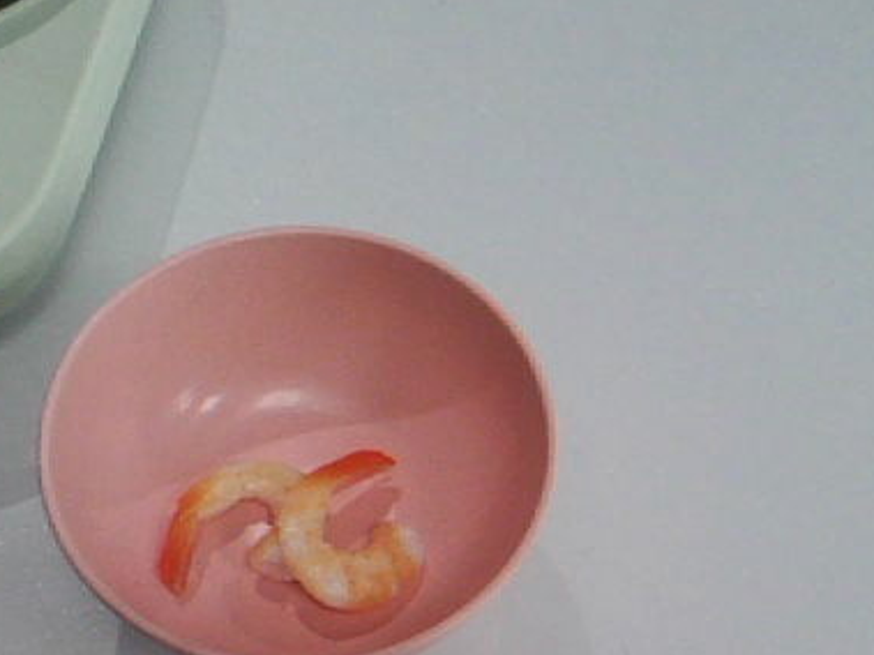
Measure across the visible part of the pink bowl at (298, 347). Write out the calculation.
Real size ≈ 13.0 cm
Edge pixels: (42, 453), (552, 453)
Size in the image = 552 - 42 = 510 px
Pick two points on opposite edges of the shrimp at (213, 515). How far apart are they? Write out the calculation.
Real size ≈ 4.6 cm
Edge pixels: (159, 564), (275, 462)
Size in the image = √((275 - 159)² + (564 - 462)²) = 154 px
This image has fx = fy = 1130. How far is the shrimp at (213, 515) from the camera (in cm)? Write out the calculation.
Distance from the camera = focal length × real size / size in the image = 1130 × 4.6 / 154 = 33.8 cm
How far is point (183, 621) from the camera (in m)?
0.309
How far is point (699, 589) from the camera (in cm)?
33.4
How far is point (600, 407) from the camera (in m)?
0.365
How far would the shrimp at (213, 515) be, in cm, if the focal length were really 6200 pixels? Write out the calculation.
Distance from the camera = focal length × real size / size in the image = 6200 × 4.6 / 154 = 185.2 cm
